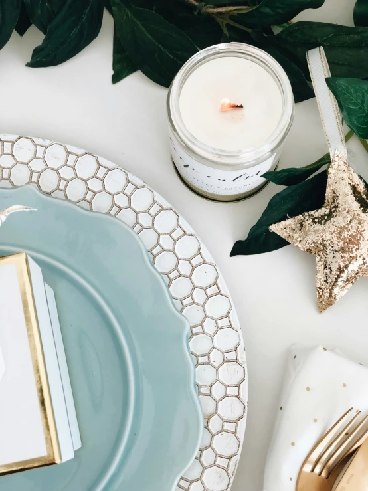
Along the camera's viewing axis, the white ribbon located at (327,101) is 448 millimeters out.
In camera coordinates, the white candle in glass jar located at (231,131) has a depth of 430 millimeters.
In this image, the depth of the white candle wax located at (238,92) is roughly 438 millimeters.
